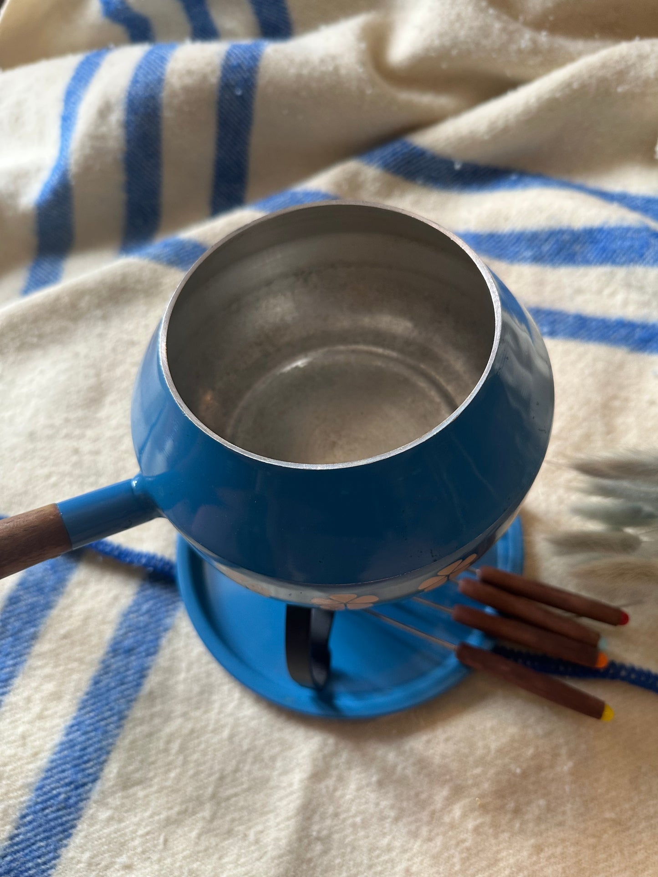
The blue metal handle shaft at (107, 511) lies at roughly 580 mm from the camera.
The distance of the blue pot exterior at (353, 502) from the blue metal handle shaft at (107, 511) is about 119 mm.
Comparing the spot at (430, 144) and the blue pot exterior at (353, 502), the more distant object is the spot at (430, 144).
